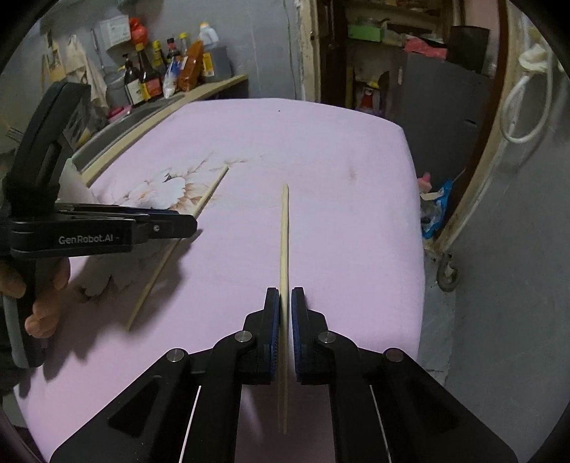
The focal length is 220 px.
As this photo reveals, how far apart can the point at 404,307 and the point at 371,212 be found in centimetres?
8.5

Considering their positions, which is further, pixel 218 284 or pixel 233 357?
pixel 218 284

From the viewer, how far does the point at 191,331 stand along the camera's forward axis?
0.127 metres

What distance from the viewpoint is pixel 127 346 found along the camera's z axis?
0.119 meters

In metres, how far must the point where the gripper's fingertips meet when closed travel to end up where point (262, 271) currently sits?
0.029

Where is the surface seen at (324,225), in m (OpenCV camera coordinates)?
(0.033, -0.009, 0.168)

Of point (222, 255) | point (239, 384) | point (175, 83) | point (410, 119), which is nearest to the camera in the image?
point (239, 384)

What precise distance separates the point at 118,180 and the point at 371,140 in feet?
1.222

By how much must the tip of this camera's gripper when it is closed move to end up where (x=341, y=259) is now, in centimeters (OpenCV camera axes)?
(4.0, -2.2, 1.9)

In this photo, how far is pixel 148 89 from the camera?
55.4 centimetres

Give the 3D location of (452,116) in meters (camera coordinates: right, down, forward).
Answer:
(0.814, -0.581, 0.687)

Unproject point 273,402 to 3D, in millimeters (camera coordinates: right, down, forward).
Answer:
(-5, 91, 97)

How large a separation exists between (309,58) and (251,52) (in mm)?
205

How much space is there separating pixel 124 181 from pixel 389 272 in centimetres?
34.7

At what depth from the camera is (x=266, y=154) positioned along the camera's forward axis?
23.9cm

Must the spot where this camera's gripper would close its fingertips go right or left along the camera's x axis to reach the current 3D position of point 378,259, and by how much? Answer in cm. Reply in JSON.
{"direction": "right", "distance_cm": 6.7}

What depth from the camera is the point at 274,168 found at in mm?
222

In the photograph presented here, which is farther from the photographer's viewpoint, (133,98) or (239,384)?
(133,98)

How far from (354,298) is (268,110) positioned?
0.321 m

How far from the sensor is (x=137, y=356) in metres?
0.114

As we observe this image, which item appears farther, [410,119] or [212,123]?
[410,119]

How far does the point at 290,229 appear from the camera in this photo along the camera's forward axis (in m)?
0.170

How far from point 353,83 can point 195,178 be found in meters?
1.710

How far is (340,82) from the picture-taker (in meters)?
1.073

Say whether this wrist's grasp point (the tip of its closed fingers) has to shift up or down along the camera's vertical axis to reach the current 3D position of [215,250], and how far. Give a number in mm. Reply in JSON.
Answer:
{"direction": "up", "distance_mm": 27}

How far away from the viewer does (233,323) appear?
129 millimetres

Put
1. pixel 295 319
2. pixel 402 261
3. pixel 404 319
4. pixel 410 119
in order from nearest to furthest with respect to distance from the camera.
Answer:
pixel 295 319 < pixel 404 319 < pixel 402 261 < pixel 410 119
